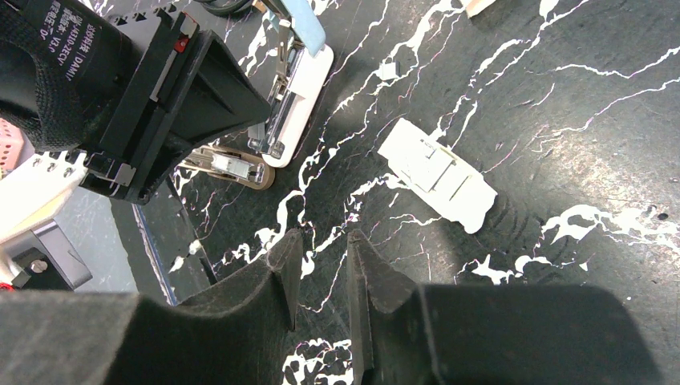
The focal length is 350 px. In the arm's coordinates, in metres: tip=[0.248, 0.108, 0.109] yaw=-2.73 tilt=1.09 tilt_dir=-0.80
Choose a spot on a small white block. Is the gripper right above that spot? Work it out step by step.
Small white block: pixel (437, 176)
Where the gripper would land: (409, 234)
Gap right in the picture ≈ 0.022 m
Gap up in the picture ≈ 0.036 m
Picture right, in the arm's axes = (cos(yaw), sin(yaw)) = (cos(-2.73), sin(-2.73)) = (-0.916, -0.400)
Picture up, in the arm's axes = (-sin(yaw), cos(yaw)) = (0.400, -0.916)
Move = gap right × picture right + gap up × picture up = 0.022 × (-0.916, -0.400) + 0.036 × (0.400, -0.916) = (-0.006, -0.042) m
Goal = tip + move = (0.248, 0.108) + (-0.006, -0.042) = (0.242, 0.066) m
Distance to move = √((-0.006)² + (-0.042)²) = 0.042 m
Lined up (within 0.02 m)? 0.042 ≥ 0.02, so no
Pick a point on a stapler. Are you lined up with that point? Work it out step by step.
Stapler: pixel (298, 88)
Where the gripper would land: (409, 234)
Gap right in the picture ≈ -0.077 m
Gap up in the picture ≈ 0.111 m
Picture right, in the arm's axes = (cos(yaw), sin(yaw)) = (cos(-2.73), sin(-2.73)) = (-0.916, -0.400)
Picture up, in the arm's axes = (-sin(yaw), cos(yaw)) = (0.400, -0.916)
Move = gap right × picture right + gap up × picture up = -0.077 × (-0.916, -0.400) + 0.111 × (0.400, -0.916) = (0.115, -0.071) m
Goal = tip + move = (0.248, 0.108) + (0.115, -0.071) = (0.363, 0.037) m
Distance to move = √(0.115² + (-0.071)²) = 0.135 m
Lined up (within 0.02 m)? 0.135 ≥ 0.02, so no
